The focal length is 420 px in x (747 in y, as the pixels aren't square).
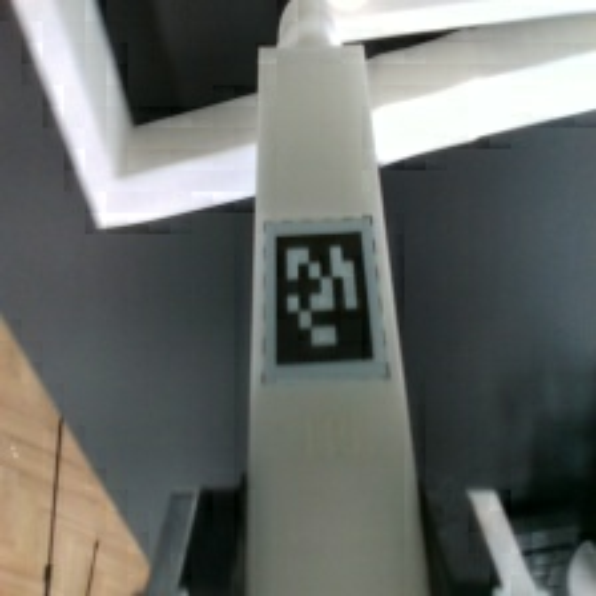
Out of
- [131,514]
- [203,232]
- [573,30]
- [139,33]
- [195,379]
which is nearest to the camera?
[573,30]

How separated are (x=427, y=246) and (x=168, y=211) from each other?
17.7cm

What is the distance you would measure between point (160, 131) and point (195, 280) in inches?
3.21

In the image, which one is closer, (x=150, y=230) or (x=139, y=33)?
(x=139, y=33)

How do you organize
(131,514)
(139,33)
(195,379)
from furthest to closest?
(131,514) → (195,379) → (139,33)

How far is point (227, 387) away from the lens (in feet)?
1.24

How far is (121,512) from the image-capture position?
18.91 inches

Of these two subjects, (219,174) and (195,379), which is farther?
(195,379)

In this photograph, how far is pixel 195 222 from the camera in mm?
299

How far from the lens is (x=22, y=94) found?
261mm

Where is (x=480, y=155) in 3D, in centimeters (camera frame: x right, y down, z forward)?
(11.4, -5.0, 27.0)

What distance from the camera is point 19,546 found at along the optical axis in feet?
6.80

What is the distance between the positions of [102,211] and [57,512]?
206.9cm

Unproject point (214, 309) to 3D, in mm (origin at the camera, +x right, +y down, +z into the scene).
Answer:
(-70, 8, 336)

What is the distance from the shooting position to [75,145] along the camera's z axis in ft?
0.78

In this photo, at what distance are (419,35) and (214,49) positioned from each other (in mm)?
117

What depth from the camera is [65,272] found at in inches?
12.74

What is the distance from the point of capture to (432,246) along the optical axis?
30.2 cm

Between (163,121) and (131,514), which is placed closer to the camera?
(163,121)

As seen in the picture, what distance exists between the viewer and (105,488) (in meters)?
0.46

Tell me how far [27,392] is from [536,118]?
179.4cm

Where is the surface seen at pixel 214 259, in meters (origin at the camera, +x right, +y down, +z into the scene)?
(-0.066, -0.014, 0.314)

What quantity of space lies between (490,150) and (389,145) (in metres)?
0.08
